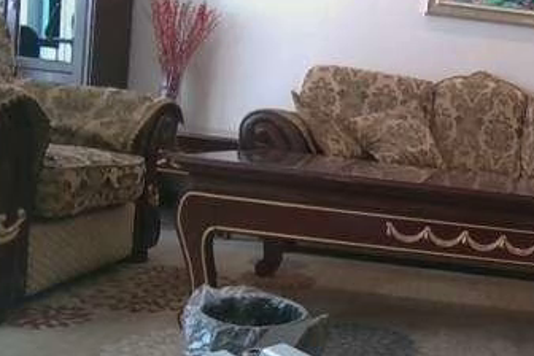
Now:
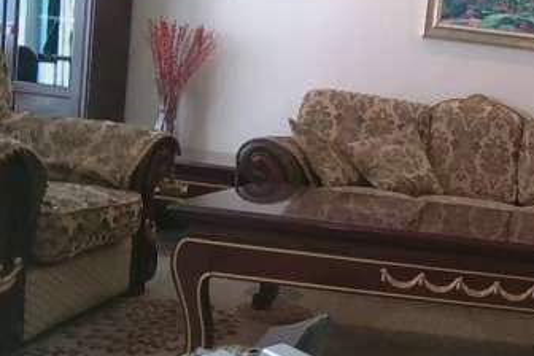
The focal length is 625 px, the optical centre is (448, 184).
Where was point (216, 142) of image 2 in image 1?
[218, 119]
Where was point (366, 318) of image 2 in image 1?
[370, 286]
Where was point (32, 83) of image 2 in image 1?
[34, 58]
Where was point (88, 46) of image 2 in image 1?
[90, 22]
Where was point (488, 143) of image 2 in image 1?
[492, 119]
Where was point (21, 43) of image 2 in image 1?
[23, 22]
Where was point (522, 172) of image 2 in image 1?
[525, 148]
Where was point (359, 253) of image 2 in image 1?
[365, 206]
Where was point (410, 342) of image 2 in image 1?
[415, 307]
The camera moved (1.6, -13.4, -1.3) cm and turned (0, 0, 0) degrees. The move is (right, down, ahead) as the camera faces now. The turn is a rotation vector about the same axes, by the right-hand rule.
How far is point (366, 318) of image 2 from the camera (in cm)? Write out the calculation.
Same point in image 1: (370, 286)
Lens distortion: small
Without the rotation = (370, 286) rotated by (0, 0, 0) degrees = (370, 286)
Shift in y = 286 - 318 = -32 px
Pixels from centre = 286 - 184 = 102 px
Depth = (focal length × move down - pixels from centre × move ahead) / shift = (625 × (-13.4) - 102 × (-1.3)) / (-32) = (-8375 - (-132.6)) / (-32) = -8242.4 / (-32) = 257.6 cm
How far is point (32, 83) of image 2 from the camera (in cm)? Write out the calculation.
Same point in image 1: (34, 58)
Lens distortion: small
Without the rotation = (34, 58) rotated by (0, 0, 0) degrees = (34, 58)
Shift in y = 58 - 83 = -25 px
Pixels from centre = 58 - 184 = -126 px
Depth = (focal length × move down - pixels from centre × move ahead) / shift = (625 × (-13.4) - (-126) × (-1.3)) / (-25) = (-8375 - 163.8) / (-25) = -8538.8 / (-25) = 341.6 cm
